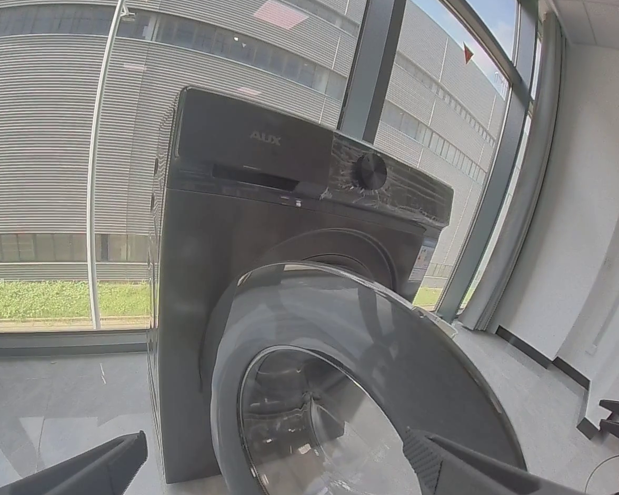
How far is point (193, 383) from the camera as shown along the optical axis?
402 millimetres

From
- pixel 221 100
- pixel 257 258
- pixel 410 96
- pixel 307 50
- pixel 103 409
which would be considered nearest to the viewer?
pixel 221 100

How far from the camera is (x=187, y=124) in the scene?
0.28m

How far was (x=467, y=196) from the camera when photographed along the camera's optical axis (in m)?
1.88

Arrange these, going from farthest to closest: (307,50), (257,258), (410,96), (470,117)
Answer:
1. (470,117)
2. (410,96)
3. (307,50)
4. (257,258)

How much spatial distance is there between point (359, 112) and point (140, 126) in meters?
0.80

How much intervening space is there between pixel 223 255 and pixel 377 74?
3.330 feet

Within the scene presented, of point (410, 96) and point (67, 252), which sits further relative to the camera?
point (410, 96)

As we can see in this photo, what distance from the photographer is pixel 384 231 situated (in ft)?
1.69

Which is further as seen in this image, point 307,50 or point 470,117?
point 470,117

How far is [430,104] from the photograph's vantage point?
136.5 cm

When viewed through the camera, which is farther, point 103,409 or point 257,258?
point 103,409

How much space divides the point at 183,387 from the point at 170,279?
0.21 m

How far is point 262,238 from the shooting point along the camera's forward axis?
15.16 inches

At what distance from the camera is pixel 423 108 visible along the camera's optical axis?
52.68 inches

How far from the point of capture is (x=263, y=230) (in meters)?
0.38

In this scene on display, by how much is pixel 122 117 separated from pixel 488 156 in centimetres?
228.3

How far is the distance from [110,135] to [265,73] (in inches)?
22.39

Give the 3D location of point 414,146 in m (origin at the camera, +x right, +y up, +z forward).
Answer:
(0.546, 0.530, 1.385)

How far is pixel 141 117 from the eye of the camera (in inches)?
29.27

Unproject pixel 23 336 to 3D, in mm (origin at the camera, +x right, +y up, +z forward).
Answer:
(-1072, -291, 652)

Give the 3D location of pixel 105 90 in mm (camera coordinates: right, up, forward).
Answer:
(-598, 519, 655)

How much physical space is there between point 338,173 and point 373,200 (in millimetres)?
89
